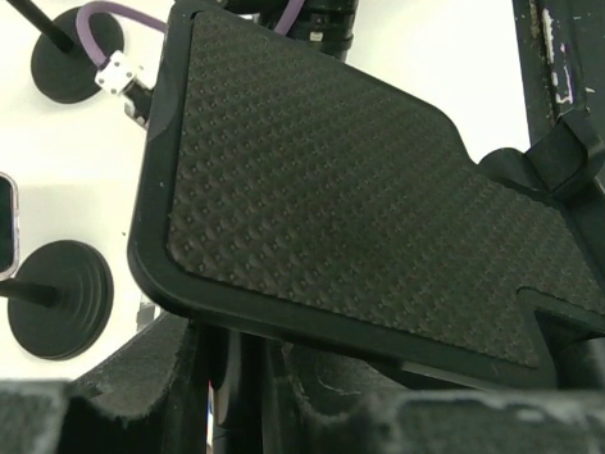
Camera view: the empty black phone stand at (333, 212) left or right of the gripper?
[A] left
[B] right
B
